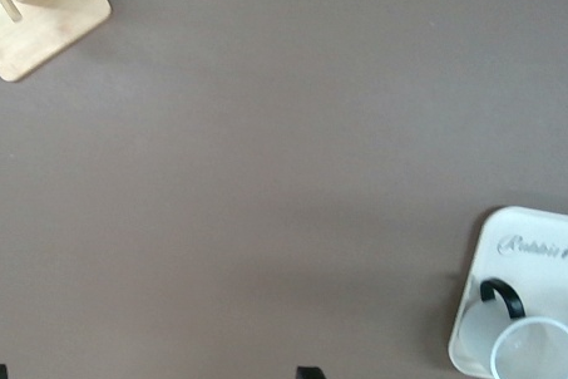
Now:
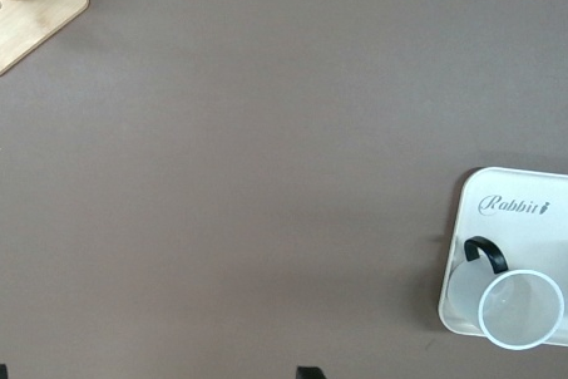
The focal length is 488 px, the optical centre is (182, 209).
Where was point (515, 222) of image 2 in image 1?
[535, 265]
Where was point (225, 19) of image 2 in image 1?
[249, 38]
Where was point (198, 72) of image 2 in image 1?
[218, 90]
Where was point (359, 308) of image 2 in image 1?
[366, 340]
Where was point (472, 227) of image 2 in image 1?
[489, 267]
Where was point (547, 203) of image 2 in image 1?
out of view
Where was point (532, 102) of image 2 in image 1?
[562, 142]
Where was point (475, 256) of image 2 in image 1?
[491, 297]
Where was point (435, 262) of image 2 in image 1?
[448, 300]
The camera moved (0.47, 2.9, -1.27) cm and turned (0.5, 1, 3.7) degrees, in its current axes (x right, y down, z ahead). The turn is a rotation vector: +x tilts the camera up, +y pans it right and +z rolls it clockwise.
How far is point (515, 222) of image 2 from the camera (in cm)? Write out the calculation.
In image 1: (535, 265)
Lens distortion: small
With the camera's turn undone = (535, 265) rotated by (-0.5, -1, -3.7) degrees = (525, 246)
Parallax in y = 246 - 222 = 24 px
Pixels from centre = 246 - 209 = 37 px
Depth = (focal length * move down - pixels from centre * move ahead) / parallax = (488 * 2.9 - 37 * (-1.27)) / 24 = (1415.2 - (-46.99)) / 24 = 1462.19 / 24 = 60.9 cm
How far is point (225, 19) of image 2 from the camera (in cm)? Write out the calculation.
In image 1: (249, 38)
Lens distortion: small
With the camera's turn undone = (249, 38) rotated by (-0.5, -1, -3.7) degrees = (229, 39)
Parallax in y = 39 - 19 = 20 px
Pixels from centre = 39 - 209 = -170 px
Depth = (focal length * move down - pixels from centre * move ahead) / parallax = (488 * 2.9 - (-170) * (-1.27)) / 20 = (1415.2 - 215.9) / 20 = 1199.3 / 20 = 60.0 cm
